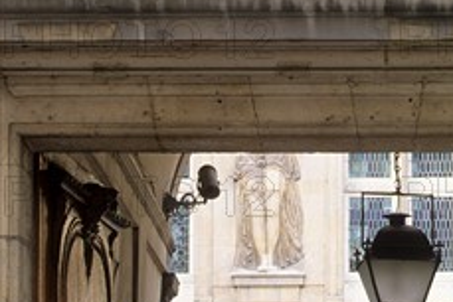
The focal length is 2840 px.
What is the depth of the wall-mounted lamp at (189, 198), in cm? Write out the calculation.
Edge pixels: (162, 205), (219, 178)
True size ~ 32.2 cm
Size in the image = sqrt((219 - 162)**2 + (205 - 178)**2) = 63 px
Depth = focal length * true size / size in the image = 2840 * 32.2 / 63 = 1451.6 cm
